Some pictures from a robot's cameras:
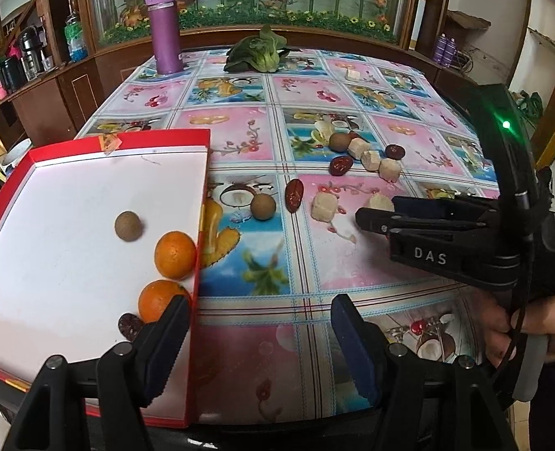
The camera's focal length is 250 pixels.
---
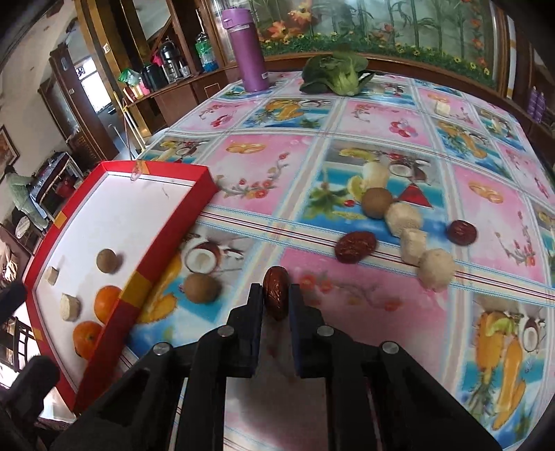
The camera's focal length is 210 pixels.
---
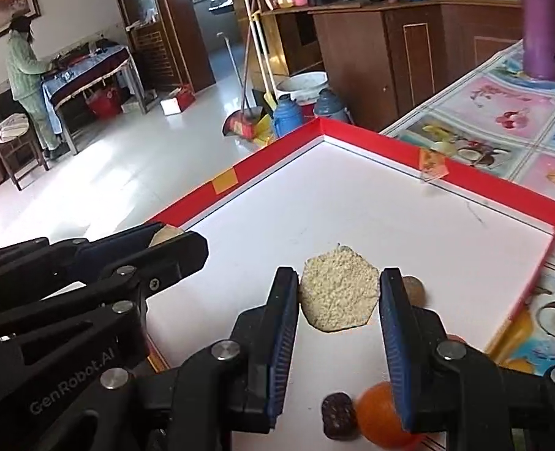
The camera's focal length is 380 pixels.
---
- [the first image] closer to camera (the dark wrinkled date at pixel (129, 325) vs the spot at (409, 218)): The dark wrinkled date at pixel (129, 325).
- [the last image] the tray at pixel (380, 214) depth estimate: 29.1 cm.
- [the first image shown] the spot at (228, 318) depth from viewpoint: 15.8 cm.
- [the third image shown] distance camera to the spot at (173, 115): 316.1 cm.
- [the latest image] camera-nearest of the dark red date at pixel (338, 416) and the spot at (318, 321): The spot at (318, 321).
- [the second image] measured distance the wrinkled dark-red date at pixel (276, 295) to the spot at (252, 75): 47.0 cm.
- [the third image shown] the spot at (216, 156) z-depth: 225.5 cm.
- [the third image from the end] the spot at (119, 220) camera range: 16.8 cm.
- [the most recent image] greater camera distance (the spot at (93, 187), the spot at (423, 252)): The spot at (93, 187).
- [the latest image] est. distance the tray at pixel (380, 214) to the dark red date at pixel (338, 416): 17.0 cm.
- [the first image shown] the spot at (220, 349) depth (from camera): 14.4 cm.
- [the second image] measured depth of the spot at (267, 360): 10.7 cm.
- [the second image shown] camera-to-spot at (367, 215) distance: 15.4 cm.
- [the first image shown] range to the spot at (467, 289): 17.9 cm.
